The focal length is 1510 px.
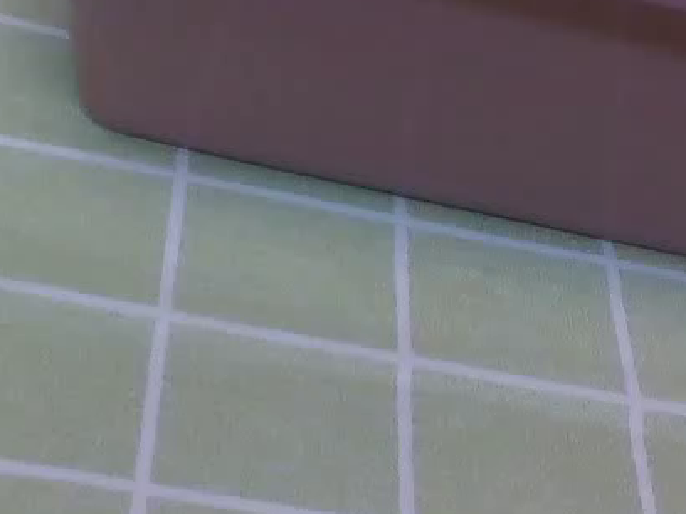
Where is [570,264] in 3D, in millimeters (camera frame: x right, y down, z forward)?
(49, 2, 326)

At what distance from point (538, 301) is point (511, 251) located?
0.014 metres

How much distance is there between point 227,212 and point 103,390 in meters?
0.054

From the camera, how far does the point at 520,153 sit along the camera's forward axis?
1.008ft

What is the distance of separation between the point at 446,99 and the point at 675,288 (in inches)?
2.87

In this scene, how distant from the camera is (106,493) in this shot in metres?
0.254

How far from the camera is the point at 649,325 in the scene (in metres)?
0.320

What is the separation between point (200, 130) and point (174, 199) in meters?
0.015

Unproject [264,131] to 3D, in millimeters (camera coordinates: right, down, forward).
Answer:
(-16, -25, 307)

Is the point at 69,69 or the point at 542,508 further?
the point at 69,69

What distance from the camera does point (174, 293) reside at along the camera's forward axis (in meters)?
0.288

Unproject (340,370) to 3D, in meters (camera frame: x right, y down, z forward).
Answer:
(0.000, 0.021, 0.287)

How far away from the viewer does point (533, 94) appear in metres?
0.290

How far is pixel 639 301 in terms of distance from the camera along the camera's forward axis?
1.062 feet

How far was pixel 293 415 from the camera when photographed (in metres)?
0.276

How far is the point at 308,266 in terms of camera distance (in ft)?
0.995

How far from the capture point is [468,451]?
28.3 cm

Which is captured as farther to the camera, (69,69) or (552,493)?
(69,69)

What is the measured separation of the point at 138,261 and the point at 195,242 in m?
0.013

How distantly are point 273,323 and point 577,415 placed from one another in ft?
0.203
